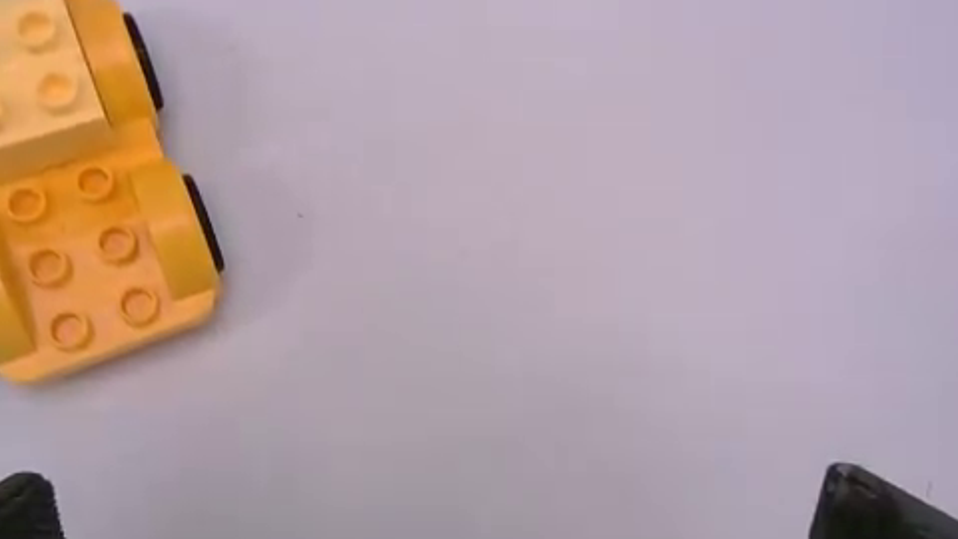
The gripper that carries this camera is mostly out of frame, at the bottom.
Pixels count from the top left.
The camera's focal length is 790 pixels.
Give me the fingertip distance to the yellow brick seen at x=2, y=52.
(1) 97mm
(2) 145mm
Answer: (2) 145mm
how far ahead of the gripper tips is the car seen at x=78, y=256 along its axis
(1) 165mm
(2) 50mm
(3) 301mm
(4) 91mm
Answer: (4) 91mm
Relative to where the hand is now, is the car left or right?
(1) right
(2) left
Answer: (2) left
